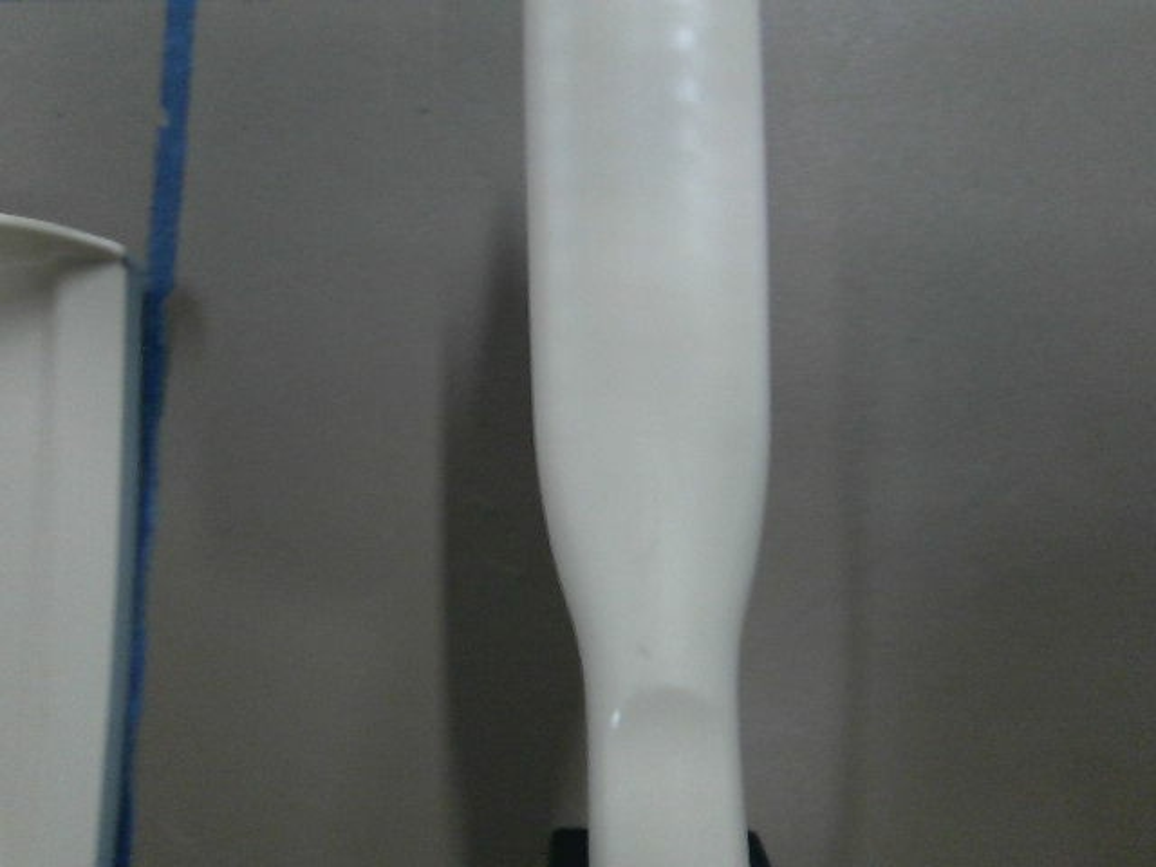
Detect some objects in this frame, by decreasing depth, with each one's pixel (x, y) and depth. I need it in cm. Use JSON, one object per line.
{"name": "blue tape", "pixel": [179, 27], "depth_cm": 27.0}
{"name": "white tray", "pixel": [69, 309], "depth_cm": 26.6}

